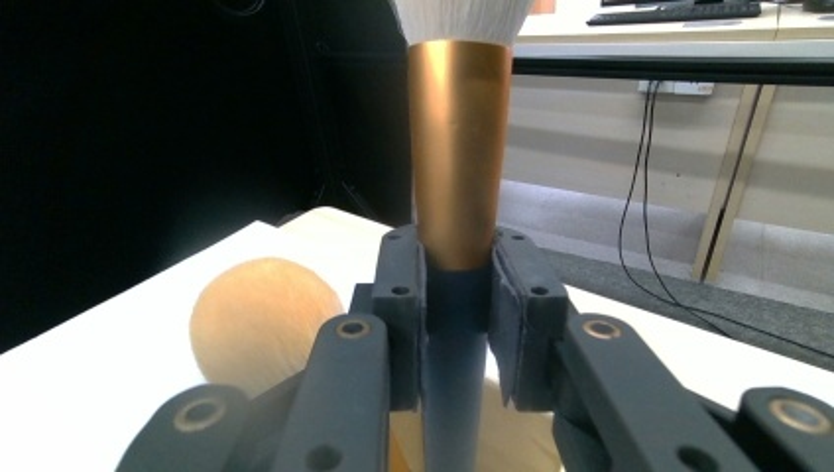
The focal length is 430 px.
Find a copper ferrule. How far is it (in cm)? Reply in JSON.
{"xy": [459, 69], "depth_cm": 7.9}
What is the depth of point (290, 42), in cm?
124.3
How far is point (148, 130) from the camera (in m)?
0.985
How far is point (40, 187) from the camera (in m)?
0.855
